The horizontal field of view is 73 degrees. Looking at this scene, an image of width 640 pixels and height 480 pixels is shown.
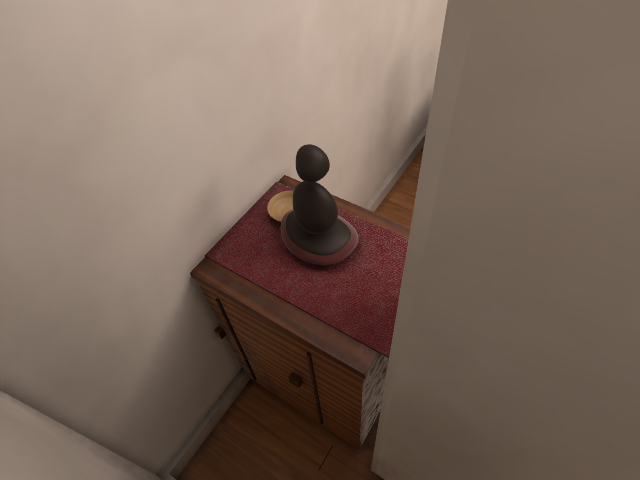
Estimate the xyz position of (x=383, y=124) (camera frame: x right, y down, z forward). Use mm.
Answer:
(325, -592, 2206)

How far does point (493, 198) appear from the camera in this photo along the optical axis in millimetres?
437

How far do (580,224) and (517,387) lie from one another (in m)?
0.362

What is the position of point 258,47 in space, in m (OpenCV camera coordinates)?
(-0.168, -0.525, 1.176)

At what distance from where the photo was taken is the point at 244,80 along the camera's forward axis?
1181 mm

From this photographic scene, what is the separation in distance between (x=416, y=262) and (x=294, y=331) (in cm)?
65.9

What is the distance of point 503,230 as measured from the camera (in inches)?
18.08

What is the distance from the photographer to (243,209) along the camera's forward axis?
4.686ft

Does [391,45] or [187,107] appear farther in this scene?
[391,45]

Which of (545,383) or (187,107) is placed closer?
(545,383)

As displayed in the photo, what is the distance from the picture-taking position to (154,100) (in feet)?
3.137

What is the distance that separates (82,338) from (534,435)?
1.006 meters

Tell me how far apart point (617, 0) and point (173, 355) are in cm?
143.3

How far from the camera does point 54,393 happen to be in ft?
3.441

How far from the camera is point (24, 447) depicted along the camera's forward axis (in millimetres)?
644

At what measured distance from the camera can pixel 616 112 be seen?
319mm

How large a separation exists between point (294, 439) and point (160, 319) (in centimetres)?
86.9

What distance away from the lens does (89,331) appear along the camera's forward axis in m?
1.065

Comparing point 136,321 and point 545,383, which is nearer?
point 545,383

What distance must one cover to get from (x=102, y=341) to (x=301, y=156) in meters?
0.702

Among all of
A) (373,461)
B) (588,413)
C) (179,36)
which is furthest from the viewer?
(373,461)

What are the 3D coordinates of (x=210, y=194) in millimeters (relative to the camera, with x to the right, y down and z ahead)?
(-318, -132, 1252)

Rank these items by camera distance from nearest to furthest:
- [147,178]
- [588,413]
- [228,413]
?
[588,413], [147,178], [228,413]
